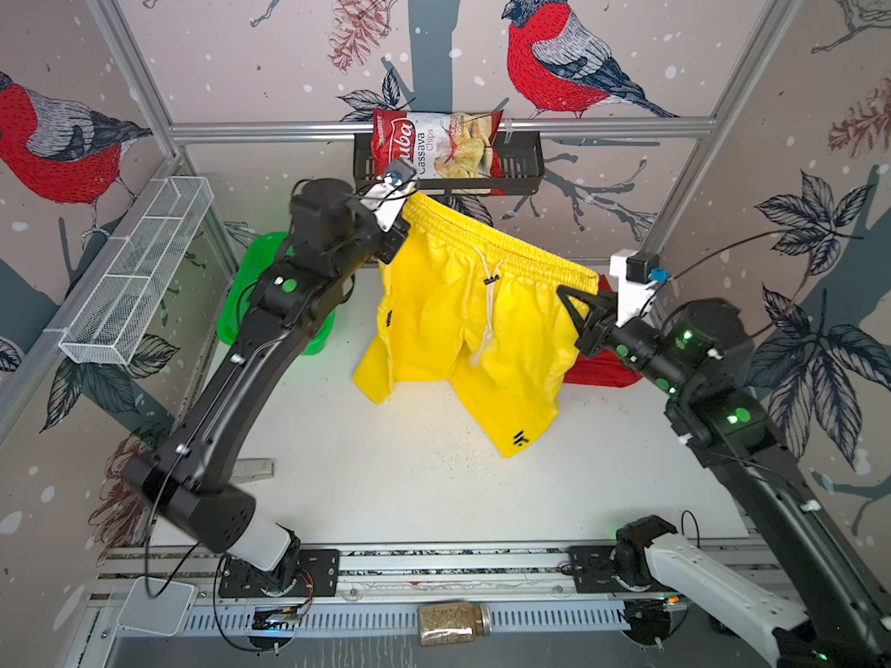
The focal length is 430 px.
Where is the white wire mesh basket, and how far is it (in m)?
(176, 206), 0.929 m
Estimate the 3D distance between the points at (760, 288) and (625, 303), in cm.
51.5
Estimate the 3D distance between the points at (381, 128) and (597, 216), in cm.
63.8
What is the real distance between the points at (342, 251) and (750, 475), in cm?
49.0
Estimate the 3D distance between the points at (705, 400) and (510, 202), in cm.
75.8
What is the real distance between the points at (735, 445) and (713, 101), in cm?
80.9
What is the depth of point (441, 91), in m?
0.92
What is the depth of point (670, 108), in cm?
93.4
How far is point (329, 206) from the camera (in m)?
0.46
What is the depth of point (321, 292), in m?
0.47
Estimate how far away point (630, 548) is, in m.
0.66
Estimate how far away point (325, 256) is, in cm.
48.0
